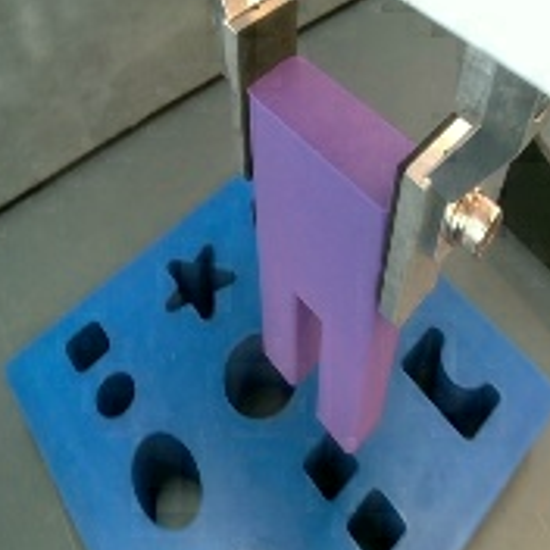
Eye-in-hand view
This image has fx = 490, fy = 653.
farthest of the spot at pixel 526,17 and the spot at pixel 242,1: The spot at pixel 242,1
d(the spot at pixel 307,489, the spot at pixel 342,467): 3.5 cm
point-to-point distance the spot at pixel 245,507–the spot at pixel 82,548: 11.3 cm
deeper object, the spot at pixel 245,507 vs the spot at pixel 82,548: The spot at pixel 82,548
